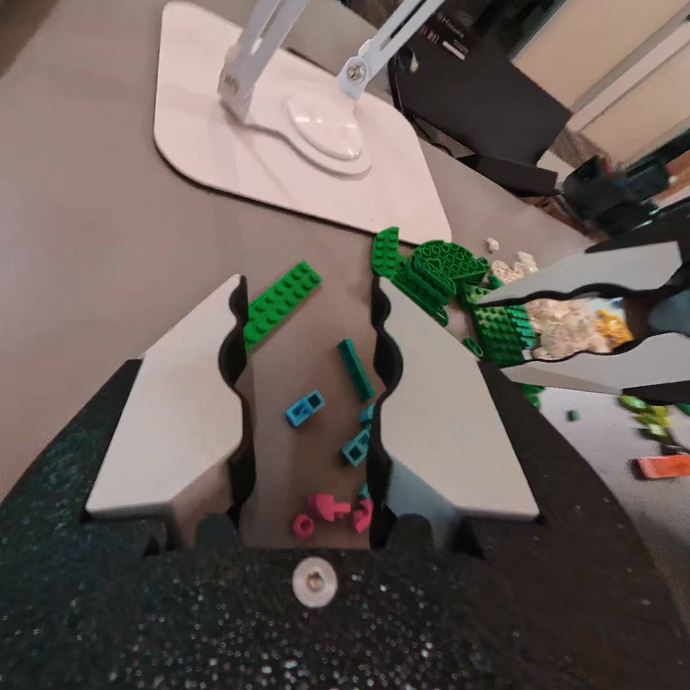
**Question:** How far away from the viewer does the long green plate seen at 279,308 sit? Roughly is fine.
**Answer:** Around 18 cm.

**Question:** What is the depth value of the point at 624,131? Roughly is fine.
**Answer:** Around 424 cm.

**Question:** So how far is the long green plate seen at 279,308 from the point at 454,470? Roughly is fine.
**Answer:** Around 13 cm.

